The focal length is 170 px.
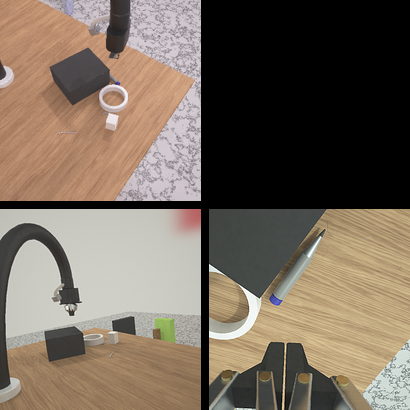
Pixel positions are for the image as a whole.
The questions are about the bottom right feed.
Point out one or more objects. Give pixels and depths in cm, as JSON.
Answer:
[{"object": "marker", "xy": [295, 271], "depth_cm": 17.8}]

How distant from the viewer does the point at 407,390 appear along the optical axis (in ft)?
4.783

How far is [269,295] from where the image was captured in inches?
7.98

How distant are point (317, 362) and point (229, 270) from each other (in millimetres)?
191

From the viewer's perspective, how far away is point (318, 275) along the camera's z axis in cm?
19.7

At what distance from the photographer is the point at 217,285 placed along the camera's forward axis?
192mm

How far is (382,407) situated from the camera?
1543 mm

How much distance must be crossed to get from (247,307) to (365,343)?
16.5 centimetres

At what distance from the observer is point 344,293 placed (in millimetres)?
210

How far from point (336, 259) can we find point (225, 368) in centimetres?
22.6

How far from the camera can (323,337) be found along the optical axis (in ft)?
0.773

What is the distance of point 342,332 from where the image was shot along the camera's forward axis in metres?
0.235

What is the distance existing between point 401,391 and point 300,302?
1577 millimetres

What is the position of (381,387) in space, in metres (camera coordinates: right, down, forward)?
(0.543, 0.604, 1.428)

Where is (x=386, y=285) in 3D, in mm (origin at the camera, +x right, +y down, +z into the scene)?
(85, -27, 210)
